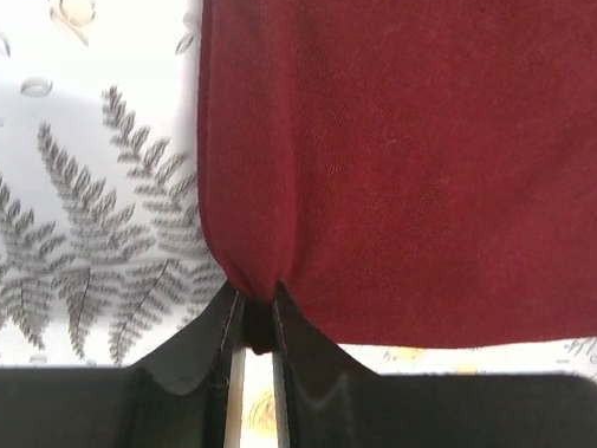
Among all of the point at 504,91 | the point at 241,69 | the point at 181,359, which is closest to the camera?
the point at 181,359

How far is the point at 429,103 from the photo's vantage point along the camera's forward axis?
12.8cm

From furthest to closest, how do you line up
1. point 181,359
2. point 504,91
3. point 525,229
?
point 525,229 > point 504,91 > point 181,359

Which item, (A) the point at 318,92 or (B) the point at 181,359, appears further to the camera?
(A) the point at 318,92

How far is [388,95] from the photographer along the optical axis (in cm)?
12.5

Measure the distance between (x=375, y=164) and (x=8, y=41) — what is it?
96 mm

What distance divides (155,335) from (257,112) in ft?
0.269

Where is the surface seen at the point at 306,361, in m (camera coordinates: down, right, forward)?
(0.025, 0.001, 0.083)

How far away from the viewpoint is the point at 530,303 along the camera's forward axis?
0.567 feet

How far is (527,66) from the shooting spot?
12.9 centimetres

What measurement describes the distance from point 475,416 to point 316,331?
6.9cm

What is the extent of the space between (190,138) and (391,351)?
117mm

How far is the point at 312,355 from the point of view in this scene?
87 millimetres

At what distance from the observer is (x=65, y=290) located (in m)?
0.132

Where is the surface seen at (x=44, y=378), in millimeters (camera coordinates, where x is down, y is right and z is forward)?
(11, -19, 32)

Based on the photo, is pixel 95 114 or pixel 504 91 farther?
pixel 504 91

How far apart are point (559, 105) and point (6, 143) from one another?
0.150 m

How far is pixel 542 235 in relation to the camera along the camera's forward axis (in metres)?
0.159

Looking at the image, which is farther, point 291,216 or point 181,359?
point 291,216

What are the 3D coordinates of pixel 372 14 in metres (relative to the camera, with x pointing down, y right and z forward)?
(-0.050, 0.018, 0.114)

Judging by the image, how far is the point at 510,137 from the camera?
139 mm

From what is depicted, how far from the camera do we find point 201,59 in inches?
4.39

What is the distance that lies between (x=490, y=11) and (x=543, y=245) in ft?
0.265
